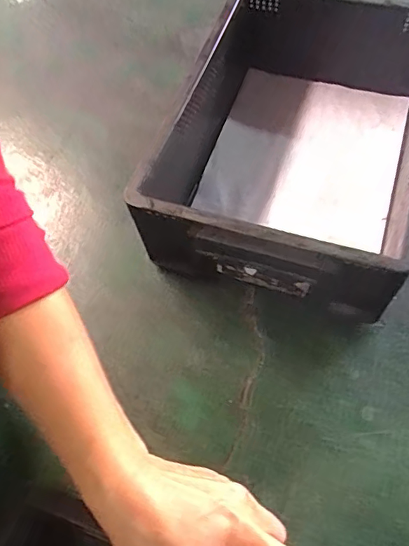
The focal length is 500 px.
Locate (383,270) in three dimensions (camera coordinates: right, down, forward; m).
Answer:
(0.140, -0.002, 0.387)

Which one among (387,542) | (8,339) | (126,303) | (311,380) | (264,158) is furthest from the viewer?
(264,158)

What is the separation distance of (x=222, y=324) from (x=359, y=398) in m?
0.143

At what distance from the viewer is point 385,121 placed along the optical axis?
0.647 meters

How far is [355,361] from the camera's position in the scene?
18.23 inches

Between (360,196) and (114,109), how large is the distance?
34.1cm

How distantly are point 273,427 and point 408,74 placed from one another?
1.526 ft

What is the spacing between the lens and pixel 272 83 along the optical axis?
2.114 ft

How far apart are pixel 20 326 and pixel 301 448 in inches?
10.78

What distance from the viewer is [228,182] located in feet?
1.861

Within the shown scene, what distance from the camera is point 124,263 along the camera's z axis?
0.542m

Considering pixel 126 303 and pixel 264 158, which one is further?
pixel 264 158

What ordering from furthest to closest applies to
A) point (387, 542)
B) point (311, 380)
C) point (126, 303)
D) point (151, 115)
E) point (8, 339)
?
point (151, 115) → point (126, 303) → point (311, 380) → point (387, 542) → point (8, 339)

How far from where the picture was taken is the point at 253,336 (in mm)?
485

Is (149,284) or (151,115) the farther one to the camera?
(151,115)

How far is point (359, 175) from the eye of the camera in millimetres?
562

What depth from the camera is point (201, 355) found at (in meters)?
0.477

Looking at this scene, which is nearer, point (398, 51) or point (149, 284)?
point (149, 284)

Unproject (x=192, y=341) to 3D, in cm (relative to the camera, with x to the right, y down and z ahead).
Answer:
(-1.1, 6.6, 48.4)

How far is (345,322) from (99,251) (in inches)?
10.75

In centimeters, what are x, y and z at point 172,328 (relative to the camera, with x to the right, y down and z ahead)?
(-3.1, 5.4, 49.3)

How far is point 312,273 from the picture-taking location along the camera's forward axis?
0.413 metres

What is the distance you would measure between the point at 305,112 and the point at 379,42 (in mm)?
128
